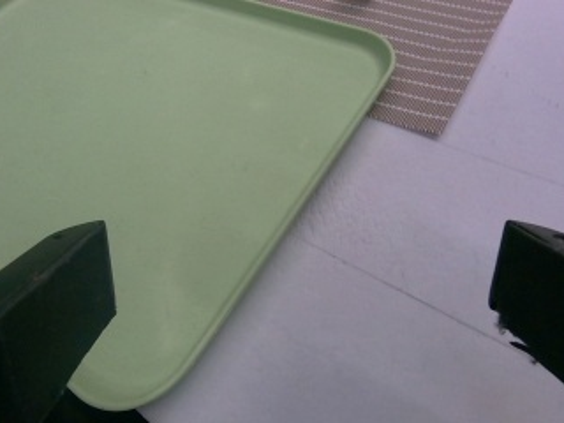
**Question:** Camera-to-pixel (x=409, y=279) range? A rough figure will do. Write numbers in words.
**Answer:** seven inches

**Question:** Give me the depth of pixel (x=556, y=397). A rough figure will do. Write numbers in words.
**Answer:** six inches

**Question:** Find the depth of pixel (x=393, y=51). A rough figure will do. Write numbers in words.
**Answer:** ten inches

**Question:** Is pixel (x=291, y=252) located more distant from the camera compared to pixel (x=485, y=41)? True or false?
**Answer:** false

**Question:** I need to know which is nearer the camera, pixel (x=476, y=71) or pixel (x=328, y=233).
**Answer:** pixel (x=328, y=233)

